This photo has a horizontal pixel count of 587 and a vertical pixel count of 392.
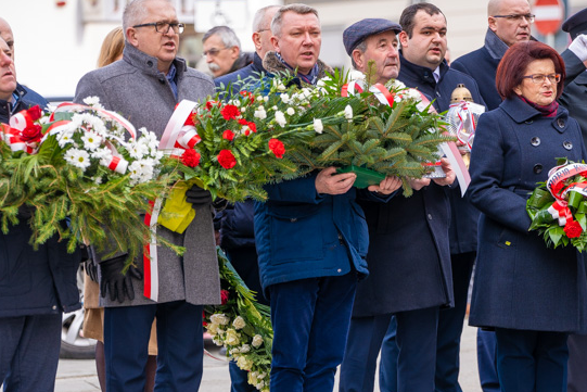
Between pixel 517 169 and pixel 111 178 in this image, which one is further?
pixel 517 169

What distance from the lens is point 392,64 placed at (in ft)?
39.9

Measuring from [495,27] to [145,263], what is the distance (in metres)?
4.87

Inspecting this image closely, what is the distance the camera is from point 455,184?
1322cm

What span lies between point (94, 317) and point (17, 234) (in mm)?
2228

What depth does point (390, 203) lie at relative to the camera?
1222 cm

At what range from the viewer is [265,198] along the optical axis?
34.6 ft

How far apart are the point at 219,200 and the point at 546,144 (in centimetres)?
201

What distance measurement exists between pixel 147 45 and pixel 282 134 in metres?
0.88

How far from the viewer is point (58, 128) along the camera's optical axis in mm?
9544

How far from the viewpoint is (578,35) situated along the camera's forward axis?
13185 millimetres

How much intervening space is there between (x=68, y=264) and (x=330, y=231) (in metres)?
1.32

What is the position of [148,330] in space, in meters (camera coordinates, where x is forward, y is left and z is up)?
(10.76, 0.67, -0.62)

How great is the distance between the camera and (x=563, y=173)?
11501mm

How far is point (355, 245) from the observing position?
36.9 ft

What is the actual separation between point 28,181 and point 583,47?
4503 mm

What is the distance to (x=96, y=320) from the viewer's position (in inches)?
485

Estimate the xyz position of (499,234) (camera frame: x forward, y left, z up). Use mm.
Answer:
(12115, -1072, -197)

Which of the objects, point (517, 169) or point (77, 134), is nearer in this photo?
point (77, 134)

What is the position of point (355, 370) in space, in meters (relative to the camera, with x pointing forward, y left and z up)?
(11.81, -0.31, -0.89)
